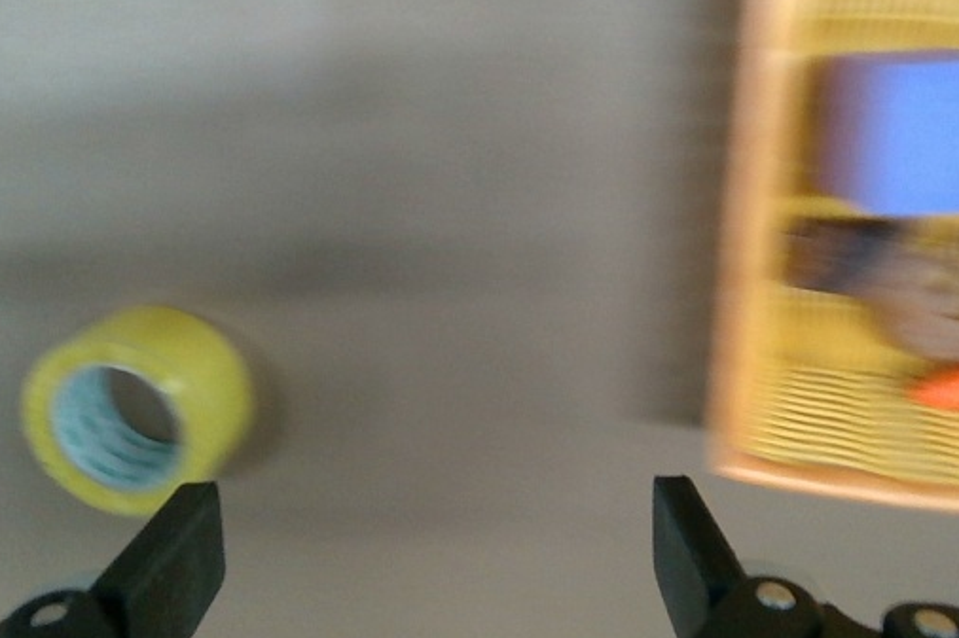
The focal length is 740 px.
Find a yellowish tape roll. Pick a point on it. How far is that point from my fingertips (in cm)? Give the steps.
Where the fingertips would meet: at (441, 489), depth ≈ 16.4 cm
Yellowish tape roll: at (120, 470), depth ≈ 41.9 cm
Ahead = object depth - fingertip depth = 41.9 - 16.4 = 25.5 cm
Right of the fingertips ≈ -20.1 cm
Down from the fingertips ≈ 8.3 cm
Straight-line distance = sqrt(ahead^2 + right^2 + down^2) = sqrt(25.5^2 + (-20.1)^2 + 8.3^2) = 33.5 cm
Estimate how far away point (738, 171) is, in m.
0.30
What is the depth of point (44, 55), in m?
0.39
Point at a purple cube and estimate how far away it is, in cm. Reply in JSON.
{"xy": [929, 129], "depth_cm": 28.8}
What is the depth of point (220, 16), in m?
0.38
